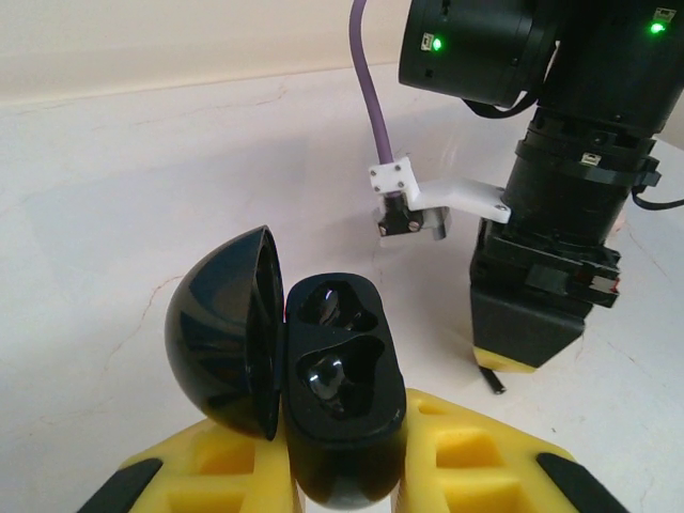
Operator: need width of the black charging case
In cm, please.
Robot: Side to side, the width of the black charging case is about 4.7 cm.
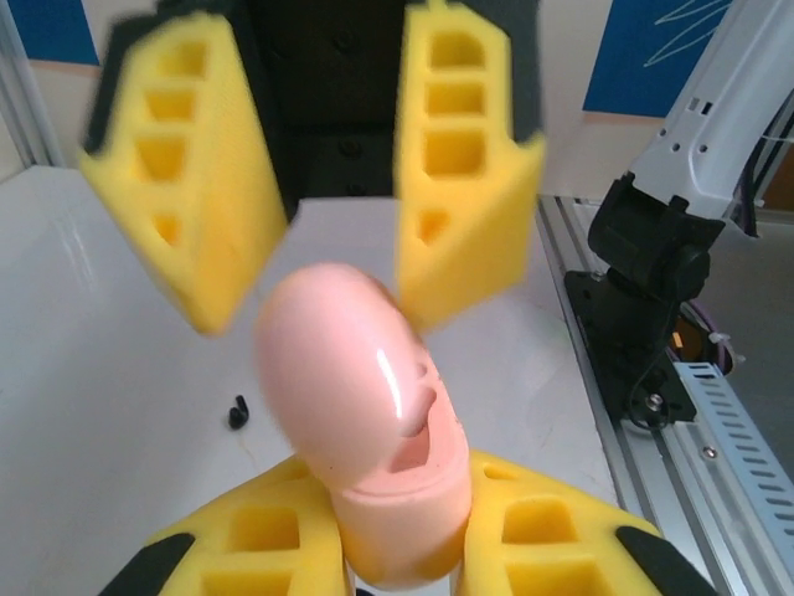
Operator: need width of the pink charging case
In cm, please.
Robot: Side to side, the width of the pink charging case is about 2.1 cm.
